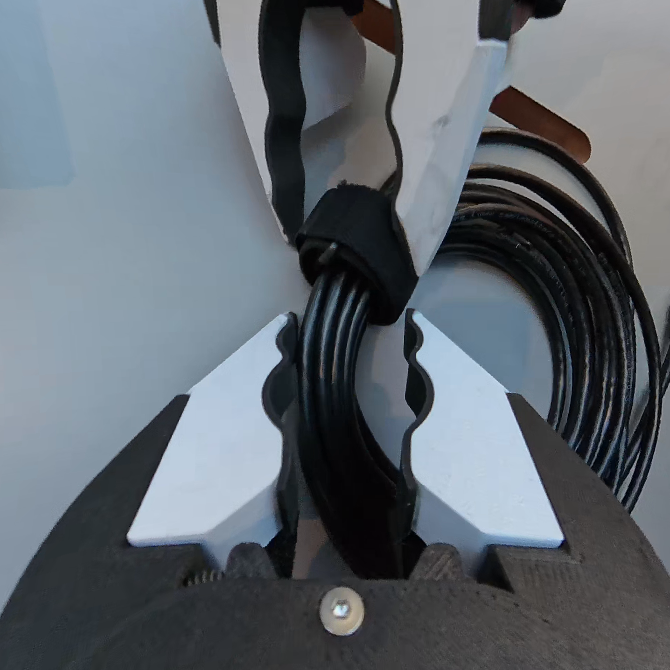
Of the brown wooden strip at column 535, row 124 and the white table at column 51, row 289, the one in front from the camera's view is the white table.
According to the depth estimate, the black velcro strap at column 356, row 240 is 122 millimetres from the camera.
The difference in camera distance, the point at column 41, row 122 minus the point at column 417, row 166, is 38 millimetres.
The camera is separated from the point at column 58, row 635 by 52 millimetres.
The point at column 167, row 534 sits 64 millimetres from the camera.
